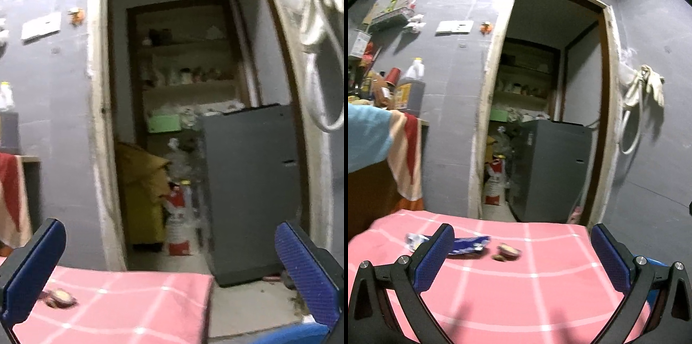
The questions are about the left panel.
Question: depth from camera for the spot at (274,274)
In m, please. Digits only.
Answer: 1.143

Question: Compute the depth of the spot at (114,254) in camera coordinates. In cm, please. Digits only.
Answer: 80.4

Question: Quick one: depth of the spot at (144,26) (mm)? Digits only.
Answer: 2000

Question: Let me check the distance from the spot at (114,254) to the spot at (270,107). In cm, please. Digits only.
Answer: 92.4

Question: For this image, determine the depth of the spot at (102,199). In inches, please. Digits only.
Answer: 31.2

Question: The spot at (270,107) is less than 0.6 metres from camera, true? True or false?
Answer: false

